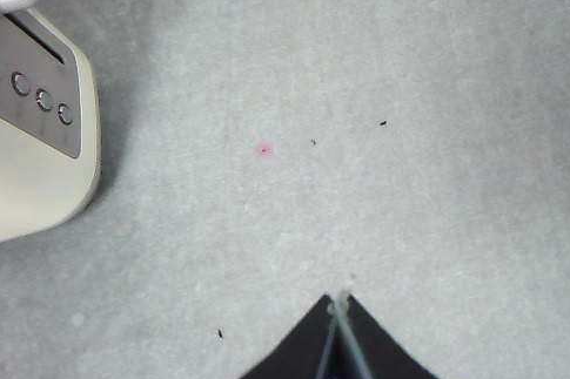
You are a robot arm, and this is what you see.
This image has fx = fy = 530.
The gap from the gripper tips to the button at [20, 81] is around 10.4 inches.
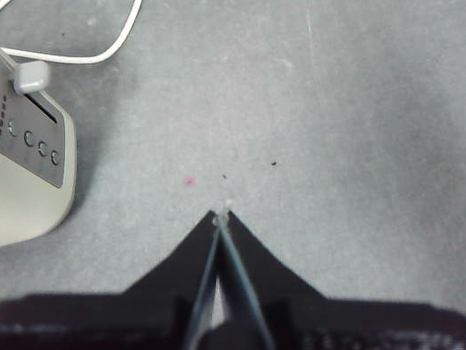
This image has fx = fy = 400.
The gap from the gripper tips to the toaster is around 9.4 inches.
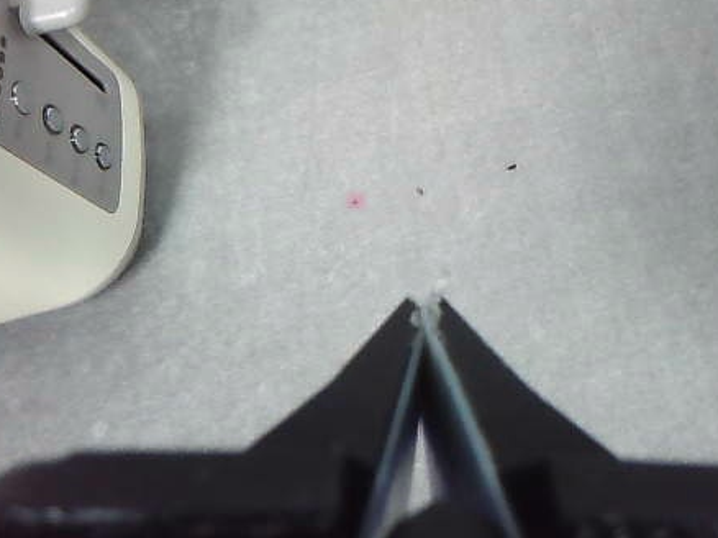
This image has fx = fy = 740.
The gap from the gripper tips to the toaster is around 9.7 inches.
